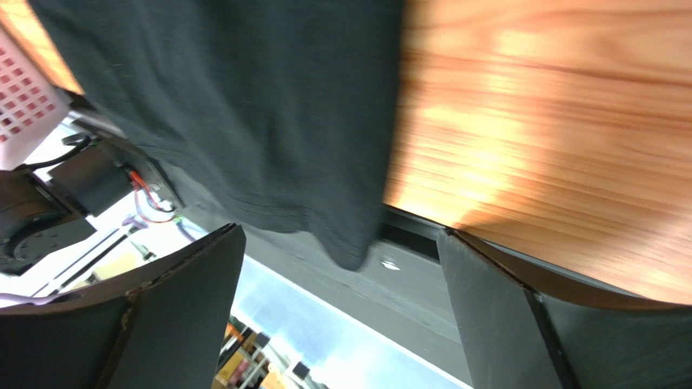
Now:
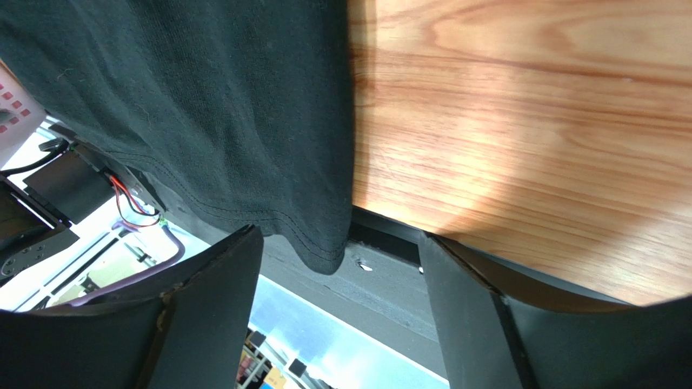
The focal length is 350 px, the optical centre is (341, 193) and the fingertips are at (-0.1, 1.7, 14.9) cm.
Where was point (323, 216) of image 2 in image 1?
[355, 213]
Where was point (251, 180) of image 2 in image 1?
[286, 176]
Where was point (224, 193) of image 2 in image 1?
[258, 189]
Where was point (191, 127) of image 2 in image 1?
[234, 123]
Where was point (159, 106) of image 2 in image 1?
[205, 102]
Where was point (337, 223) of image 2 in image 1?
[369, 220]
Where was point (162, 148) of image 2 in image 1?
[201, 143]
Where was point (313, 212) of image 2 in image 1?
[346, 209]
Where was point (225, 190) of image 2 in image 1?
[259, 185]
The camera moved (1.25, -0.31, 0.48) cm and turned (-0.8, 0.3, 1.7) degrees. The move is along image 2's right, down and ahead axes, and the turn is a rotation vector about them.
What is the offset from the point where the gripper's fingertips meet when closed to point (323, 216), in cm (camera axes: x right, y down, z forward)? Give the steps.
In image 1: (355, 213)
Lens distortion: small
With the camera's turn undone = (355, 213) rotated by (0.8, -0.3, -1.7) degrees = (354, 208)
Disparity in x = 354 - 323 = 31 px
Pixels from centre = 354 - 341 = 13 px
Depth = (focal length · move right - pixels from centre · move ahead) / disparity = (350 · 1.25 - 13 · 0.48) / 31 = (437.5 - 6.24) / 31 = 431.26 / 31 = 13.9 cm
Right of the camera = (x - centre x) · depth / focal length = (323 - 341) · 13.9 / 350 = -0.7 cm
Down from the camera = (y - centre y) · depth / focal length = (216 - 193) · 13.9 / 350 = 0.9 cm
From the fingertips = (right, down, depth) - fingertips = (-0.7, 0.9, 13.9) - (-0.1, 1.7, 14.9) = (-0.6, -0.8, -1.0) cm
Between the fingers? maybe
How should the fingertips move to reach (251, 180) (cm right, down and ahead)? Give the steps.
In image 1: (286, 176)
Lens distortion: small
With the camera's turn undone = (286, 176) rotated by (0.8, -0.3, -1.7) degrees = (284, 173)
Disparity in x = 284 - 251 = 33 px
Pixels from centre = 284 - 341 = -57 px
Depth = (focal length · move right - pixels from centre · move ahead) / disparity = (350 · 1.25 - (-57) · 0.48) / 33 = (437.5 - (-27.36)) / 33 = 464.86 / 33 = 14.1 cm
Right of the camera = (x - centre x) · depth / focal length = (251 - 341) · 14.1 / 350 = -3.6 cm
Down from the camera = (y - centre y) · depth / focal length = (180 - 193) · 14.1 / 350 = -0.5 cm
From the fingertips = (right, down, depth) - fingertips = (-3.6, -0.5, 14.1) - (-0.1, 1.7, 14.9) = (-3.5, -2.2, -0.8) cm
Between the fingers? no
